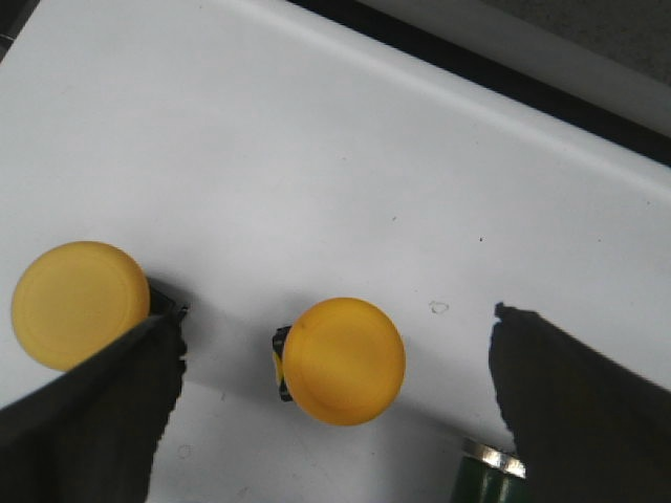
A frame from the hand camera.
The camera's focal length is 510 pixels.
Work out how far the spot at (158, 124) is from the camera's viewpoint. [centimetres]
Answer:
24.5 centimetres
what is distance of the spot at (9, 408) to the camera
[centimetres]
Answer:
7.1 centimetres
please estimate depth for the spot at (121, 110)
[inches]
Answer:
9.6 inches
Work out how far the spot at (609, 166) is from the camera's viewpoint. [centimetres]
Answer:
27.3 centimetres
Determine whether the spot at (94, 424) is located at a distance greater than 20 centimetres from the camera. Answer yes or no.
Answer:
No
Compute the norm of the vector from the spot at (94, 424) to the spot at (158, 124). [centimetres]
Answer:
19.2 centimetres
